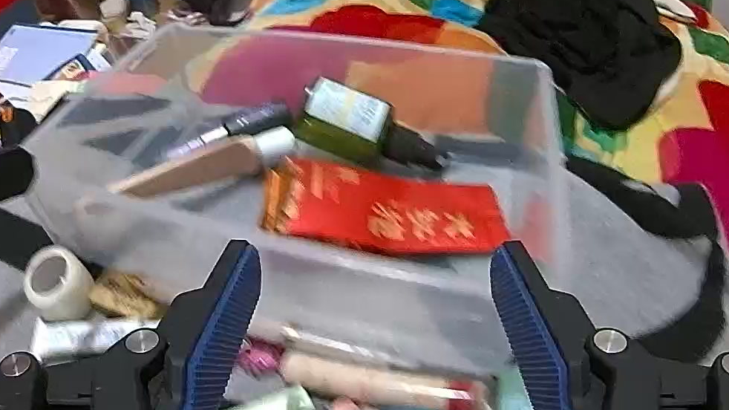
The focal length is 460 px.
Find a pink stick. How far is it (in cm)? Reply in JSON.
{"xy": [374, 380], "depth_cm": 16.4}
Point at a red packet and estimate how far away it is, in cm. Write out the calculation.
Pixel: (389, 212)
Endpoints: (264, 193), (509, 233)
Apparent size = √((509 - 264)² + (233 - 193)²) = 248 px
Actual size ≈ 13.6 cm
Distance from the camera = focal length · actual size / apparent size = 460 · 13.6 / 248 = 25.2 cm
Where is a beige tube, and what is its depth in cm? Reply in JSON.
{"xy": [203, 172], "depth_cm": 25.9}
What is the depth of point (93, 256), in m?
0.217
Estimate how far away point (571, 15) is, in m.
0.597
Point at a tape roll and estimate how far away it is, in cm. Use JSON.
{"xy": [56, 281], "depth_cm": 19.3}
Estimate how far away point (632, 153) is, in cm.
47.9
